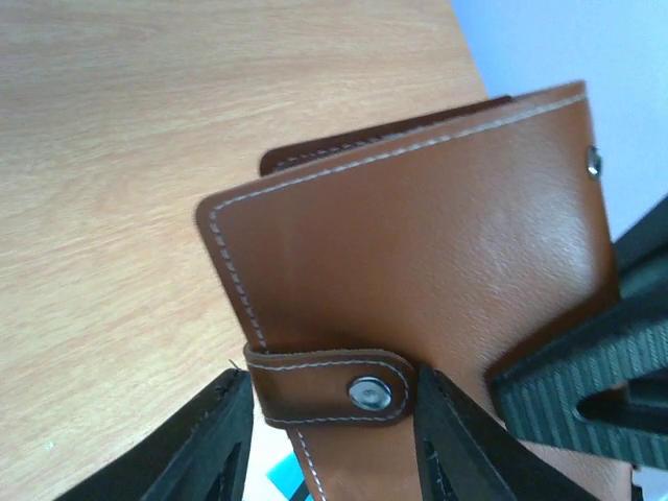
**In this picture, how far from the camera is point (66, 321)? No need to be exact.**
~272 mm

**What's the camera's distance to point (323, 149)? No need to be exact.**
~89 mm

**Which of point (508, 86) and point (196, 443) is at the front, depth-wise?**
point (196, 443)

